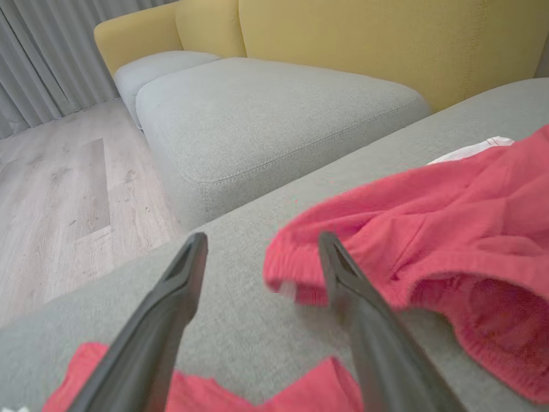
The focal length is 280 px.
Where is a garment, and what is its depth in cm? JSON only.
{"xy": [466, 240], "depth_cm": 15.2}
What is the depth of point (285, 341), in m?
0.179
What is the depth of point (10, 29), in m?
2.334
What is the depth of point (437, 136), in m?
0.366
